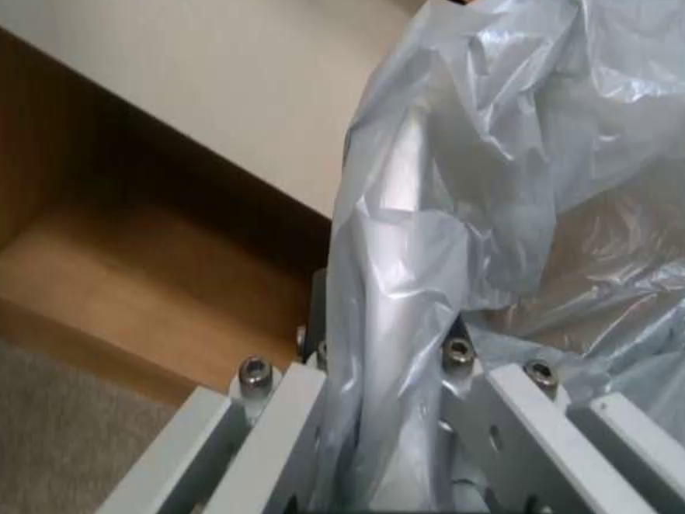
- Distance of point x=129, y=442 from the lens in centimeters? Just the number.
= 39.7
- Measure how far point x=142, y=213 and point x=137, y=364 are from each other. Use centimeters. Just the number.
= 17.4
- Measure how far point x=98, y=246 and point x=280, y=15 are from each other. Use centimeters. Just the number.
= 33.7
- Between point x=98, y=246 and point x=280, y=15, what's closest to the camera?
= point x=280, y=15
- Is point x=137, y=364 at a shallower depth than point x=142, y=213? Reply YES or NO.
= YES.
